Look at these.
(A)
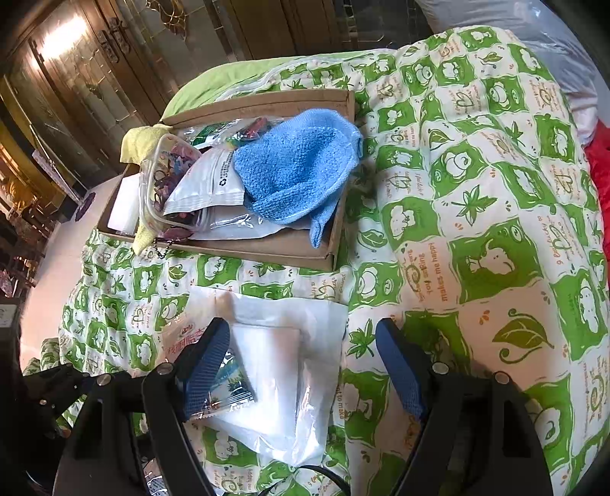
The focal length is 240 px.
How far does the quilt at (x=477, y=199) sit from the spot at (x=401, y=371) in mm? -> 99 millimeters.
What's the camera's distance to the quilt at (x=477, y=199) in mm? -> 101 millimeters.
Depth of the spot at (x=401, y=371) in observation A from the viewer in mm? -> 78 millimeters.
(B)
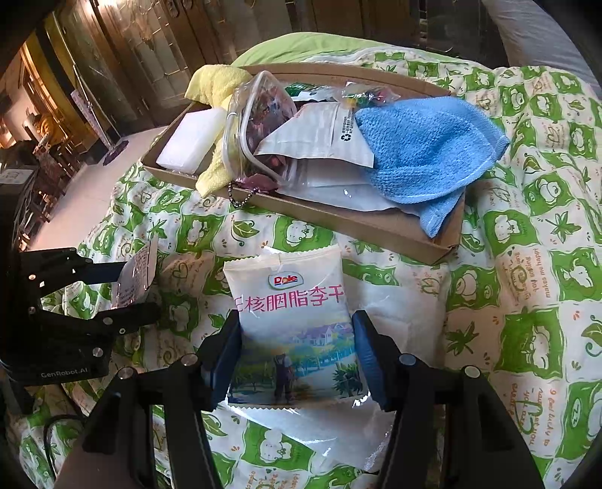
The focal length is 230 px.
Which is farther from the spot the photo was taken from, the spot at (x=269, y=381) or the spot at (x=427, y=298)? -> The spot at (x=427, y=298).
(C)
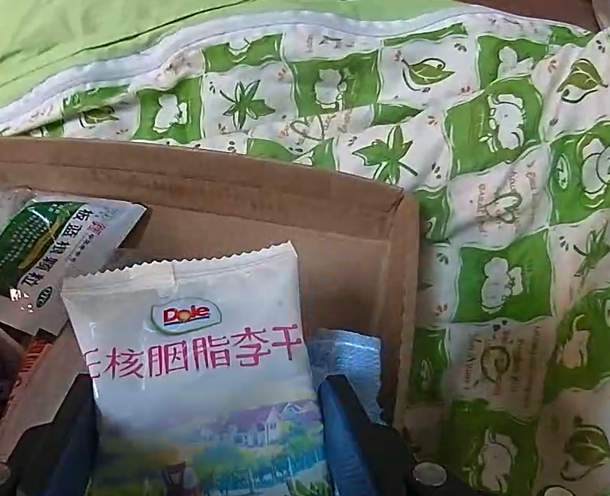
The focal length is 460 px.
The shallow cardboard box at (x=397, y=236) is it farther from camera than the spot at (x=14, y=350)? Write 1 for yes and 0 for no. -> 1
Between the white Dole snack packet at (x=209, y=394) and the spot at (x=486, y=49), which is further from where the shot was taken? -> The spot at (x=486, y=49).
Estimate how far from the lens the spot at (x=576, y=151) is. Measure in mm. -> 161 millimeters.
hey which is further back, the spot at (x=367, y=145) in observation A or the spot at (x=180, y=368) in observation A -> The spot at (x=367, y=145) in observation A.
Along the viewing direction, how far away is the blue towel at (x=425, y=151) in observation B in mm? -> 125 millimeters.
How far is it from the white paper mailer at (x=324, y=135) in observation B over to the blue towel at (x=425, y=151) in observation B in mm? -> 68 millimeters.
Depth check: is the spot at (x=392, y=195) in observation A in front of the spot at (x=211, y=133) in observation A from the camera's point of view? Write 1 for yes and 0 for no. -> 1
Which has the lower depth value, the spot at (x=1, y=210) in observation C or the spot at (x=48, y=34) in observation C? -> The spot at (x=1, y=210) in observation C.
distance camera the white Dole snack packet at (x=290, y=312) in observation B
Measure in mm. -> 111 millimeters.
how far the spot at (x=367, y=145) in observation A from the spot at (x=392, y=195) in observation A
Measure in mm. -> 99 millimeters.
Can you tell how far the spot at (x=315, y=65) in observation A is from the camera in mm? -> 243 millimeters.
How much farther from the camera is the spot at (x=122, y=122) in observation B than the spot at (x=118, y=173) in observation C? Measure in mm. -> 1292 millimeters.
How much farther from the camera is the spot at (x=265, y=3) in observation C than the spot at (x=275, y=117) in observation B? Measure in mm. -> 71 millimeters.
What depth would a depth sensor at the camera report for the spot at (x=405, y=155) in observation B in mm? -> 132 millimeters.
